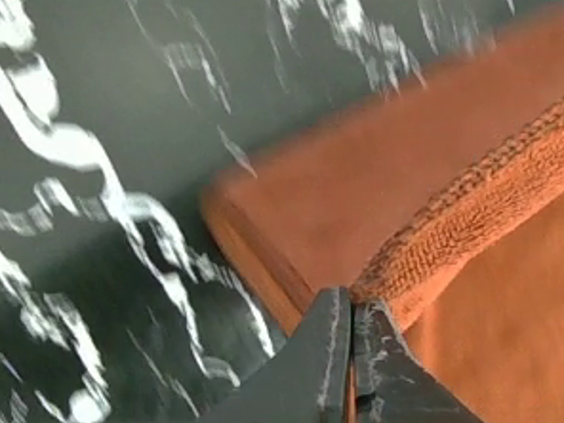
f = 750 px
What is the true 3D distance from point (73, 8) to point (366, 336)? about 25.1 centimeters
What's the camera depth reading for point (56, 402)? about 29.0 centimeters
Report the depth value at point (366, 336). about 11.6 centimeters
